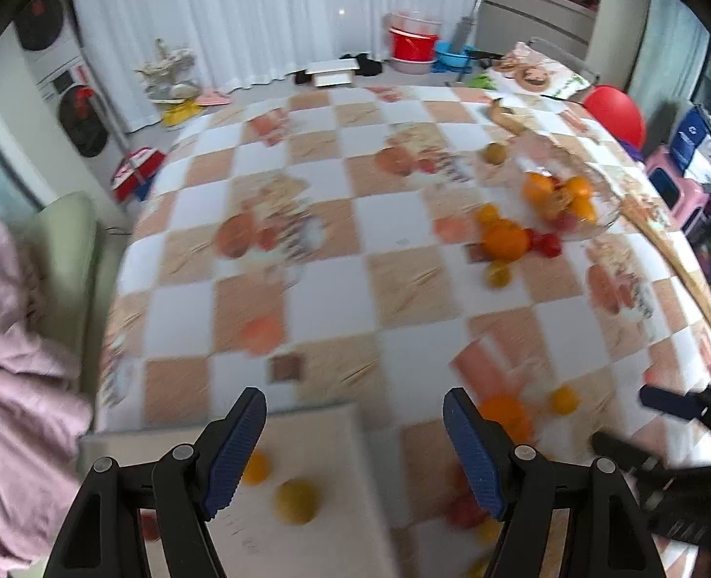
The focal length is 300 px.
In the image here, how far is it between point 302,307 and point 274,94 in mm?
1933

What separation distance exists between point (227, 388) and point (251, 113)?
1.243ft

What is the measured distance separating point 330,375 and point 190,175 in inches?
11.39

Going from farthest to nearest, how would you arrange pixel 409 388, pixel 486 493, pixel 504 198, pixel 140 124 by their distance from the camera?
pixel 140 124 > pixel 504 198 > pixel 409 388 > pixel 486 493

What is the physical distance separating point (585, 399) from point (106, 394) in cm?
38.8

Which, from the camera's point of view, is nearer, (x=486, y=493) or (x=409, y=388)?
(x=486, y=493)

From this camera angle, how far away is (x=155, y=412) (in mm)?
176

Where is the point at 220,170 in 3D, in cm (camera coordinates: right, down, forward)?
(-15.5, -14.0, 30.4)

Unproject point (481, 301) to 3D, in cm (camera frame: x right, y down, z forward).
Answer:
(9.6, 0.8, 21.4)

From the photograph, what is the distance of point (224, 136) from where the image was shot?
34.2cm

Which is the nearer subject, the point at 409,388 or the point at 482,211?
the point at 409,388

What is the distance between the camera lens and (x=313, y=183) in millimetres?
283

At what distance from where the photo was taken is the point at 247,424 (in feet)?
0.294

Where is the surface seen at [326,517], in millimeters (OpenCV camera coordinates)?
(-17, 135, 141)

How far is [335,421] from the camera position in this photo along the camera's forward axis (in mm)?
173

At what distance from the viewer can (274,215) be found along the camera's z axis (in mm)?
265

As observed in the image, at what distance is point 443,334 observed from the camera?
0.664 ft

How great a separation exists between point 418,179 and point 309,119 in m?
0.182

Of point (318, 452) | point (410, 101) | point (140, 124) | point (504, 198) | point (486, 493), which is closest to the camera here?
point (486, 493)

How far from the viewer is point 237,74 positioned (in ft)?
5.202

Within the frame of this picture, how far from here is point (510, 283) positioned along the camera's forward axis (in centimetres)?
22.0

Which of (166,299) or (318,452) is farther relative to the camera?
(166,299)

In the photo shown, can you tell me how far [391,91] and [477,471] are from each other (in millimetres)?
473
